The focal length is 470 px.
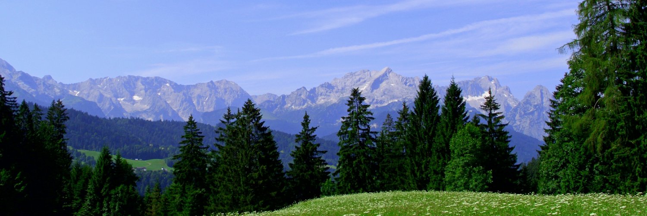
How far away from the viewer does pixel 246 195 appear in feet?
149

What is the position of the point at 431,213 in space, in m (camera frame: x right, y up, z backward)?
(3.71, -3.62, -16.09)

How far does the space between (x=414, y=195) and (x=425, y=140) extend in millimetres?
23388

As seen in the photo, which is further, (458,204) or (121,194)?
(121,194)

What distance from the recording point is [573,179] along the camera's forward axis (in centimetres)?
3588

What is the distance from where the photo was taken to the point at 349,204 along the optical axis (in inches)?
1057

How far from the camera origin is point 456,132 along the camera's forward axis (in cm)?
4797

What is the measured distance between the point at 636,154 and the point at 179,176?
51.0 metres

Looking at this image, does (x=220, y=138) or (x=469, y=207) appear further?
(x=220, y=138)

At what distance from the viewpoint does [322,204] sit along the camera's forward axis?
103 feet

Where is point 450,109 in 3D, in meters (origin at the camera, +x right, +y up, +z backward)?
(13.70, -0.16, -50.31)

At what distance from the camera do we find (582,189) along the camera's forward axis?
34.9 meters

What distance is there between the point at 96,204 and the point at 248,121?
89.3ft

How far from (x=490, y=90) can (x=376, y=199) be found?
114 feet

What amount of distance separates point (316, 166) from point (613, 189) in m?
40.5

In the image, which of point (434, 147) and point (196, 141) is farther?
point (196, 141)

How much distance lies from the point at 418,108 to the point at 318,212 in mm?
34133

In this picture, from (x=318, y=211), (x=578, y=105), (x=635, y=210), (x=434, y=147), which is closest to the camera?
(x=635, y=210)

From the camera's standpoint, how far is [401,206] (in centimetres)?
2070

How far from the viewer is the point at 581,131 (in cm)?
2839

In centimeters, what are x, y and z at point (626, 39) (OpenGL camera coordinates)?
(1574, 357, -2423)

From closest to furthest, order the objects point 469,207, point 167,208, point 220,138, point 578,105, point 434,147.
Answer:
point 469,207 → point 578,105 → point 434,147 → point 220,138 → point 167,208

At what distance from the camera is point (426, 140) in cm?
5234
